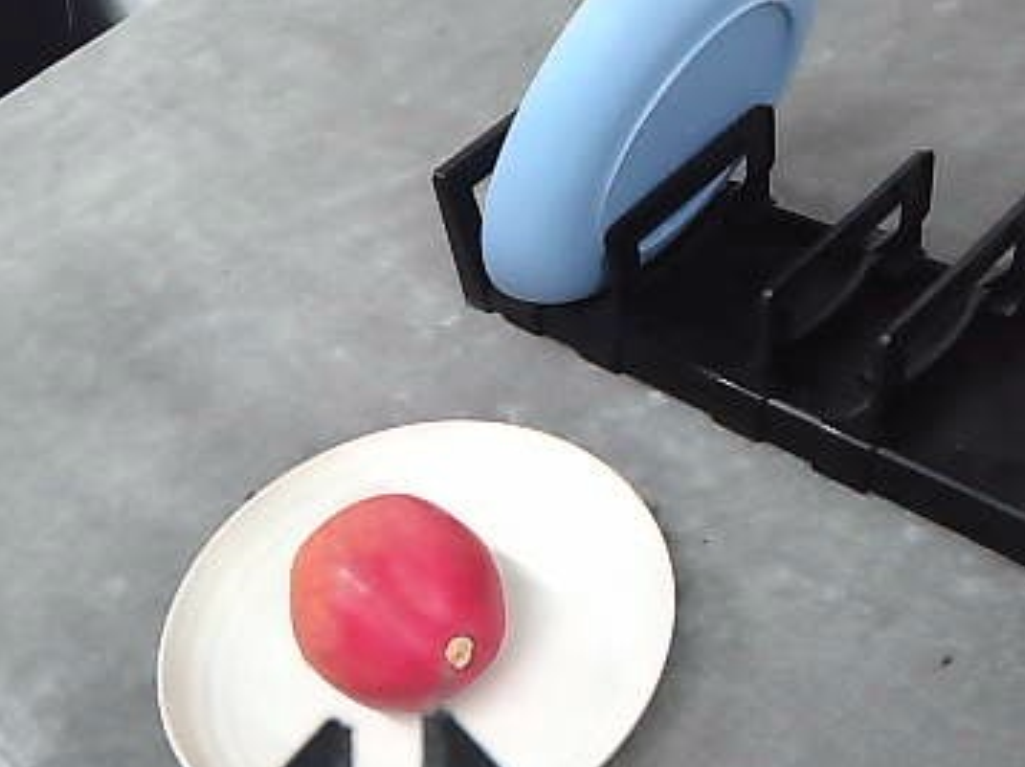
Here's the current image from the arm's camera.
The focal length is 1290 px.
Along the camera's viewing axis, the white plate near column 572, row 538 is 20 inches out.
The real-world width of the pomegranate near column 394, row 584 is close to 3 inches.
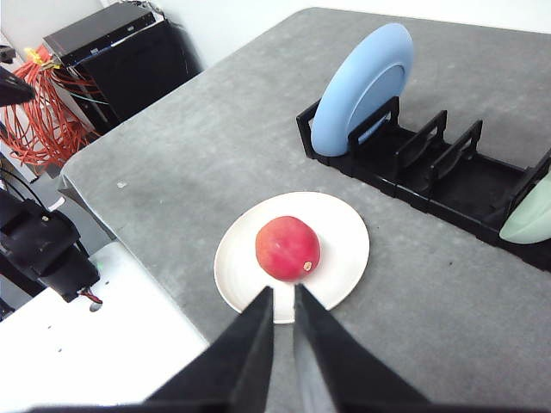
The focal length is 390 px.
Along the camera's viewing axis, the white plate near column 337, row 224 is 20 inches out.
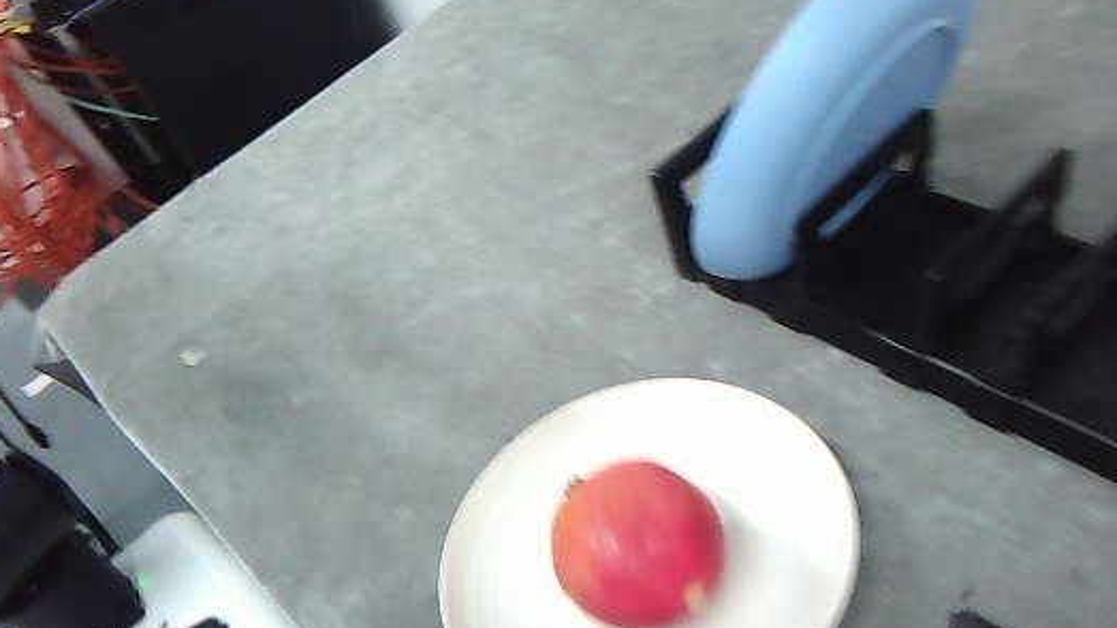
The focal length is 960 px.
Along the camera's viewing axis, the pomegranate near column 635, row 530 is 16 inches out.
